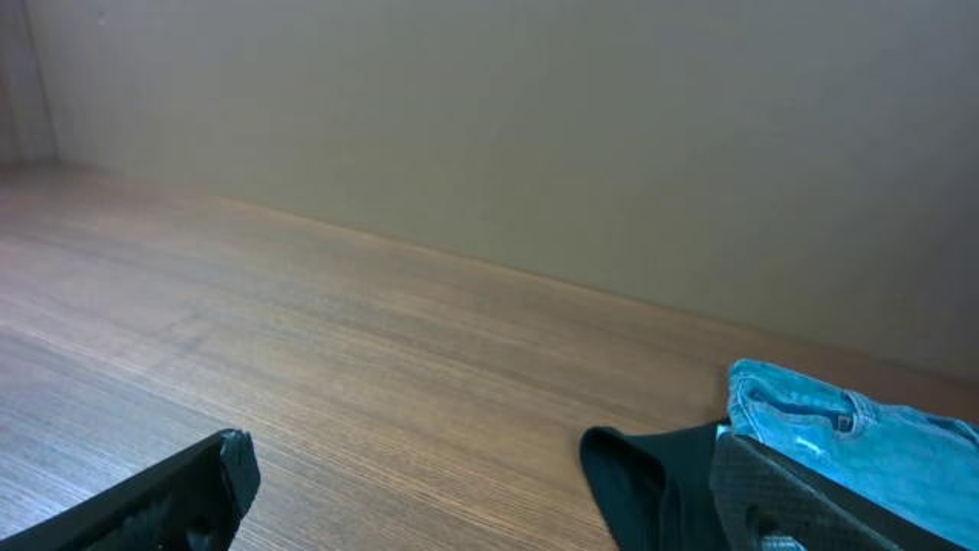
Input: tool tip to the denim at (898, 452), distance please
(Unit: mm)
Output: 400 mm
